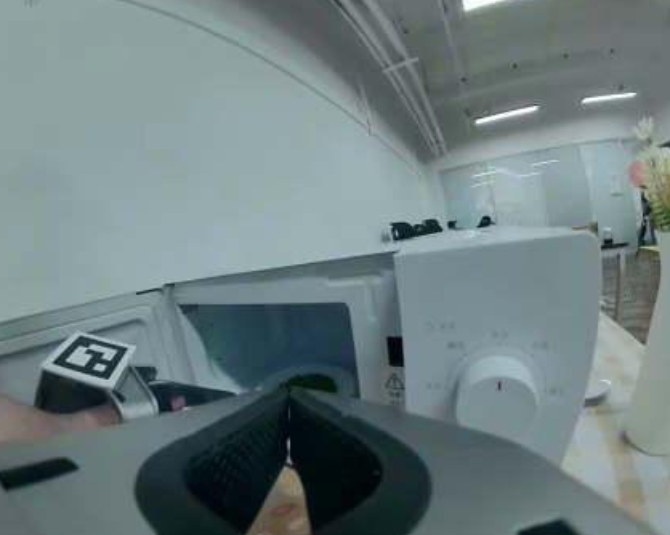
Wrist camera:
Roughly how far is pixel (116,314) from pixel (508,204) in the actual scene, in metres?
5.792 m

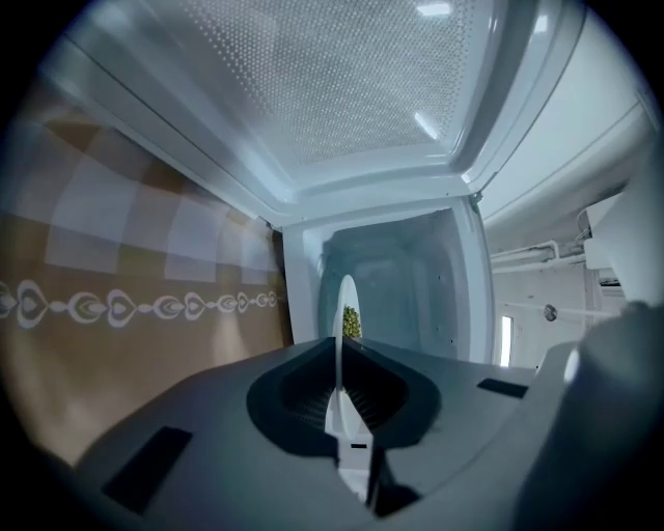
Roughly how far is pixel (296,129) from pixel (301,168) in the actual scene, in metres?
0.034 m

